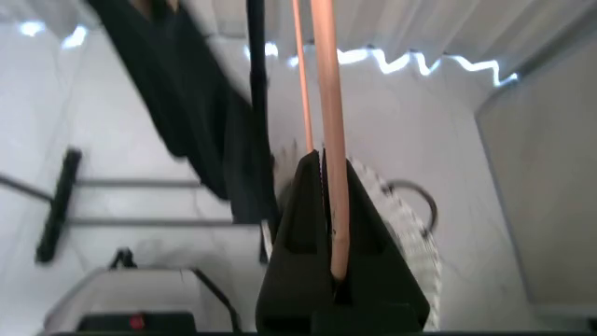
At what distance from the camera does point [522, 235] appear?
Options: 20.9 inches | 43.1 inches
43.1 inches
At what distance from the camera does point [21, 118] appear?
Options: 74.8 inches | 45.1 inches | 16.4 inches | 27.2 inches
45.1 inches
At what distance from the camera does point [539, 53] appear?
Options: 23.0 inches | 47.5 inches | 33.1 inches | 16.0 inches
47.5 inches
At what distance from the camera does point [478, 247] appear?
Options: 18.2 inches | 28.4 inches | 44.5 inches
44.5 inches
At what distance from the camera does point [174, 43] appear?
Options: 24.3 inches | 9.9 inches | 15.5 inches | 38.1 inches
9.9 inches
At what distance from the camera does point [512, 285] appear?
Options: 19.6 inches | 42.8 inches
42.8 inches
